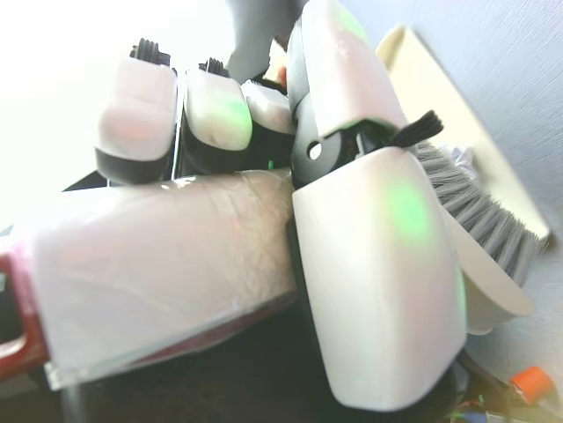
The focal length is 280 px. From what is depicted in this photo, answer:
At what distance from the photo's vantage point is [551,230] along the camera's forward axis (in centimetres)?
16.7
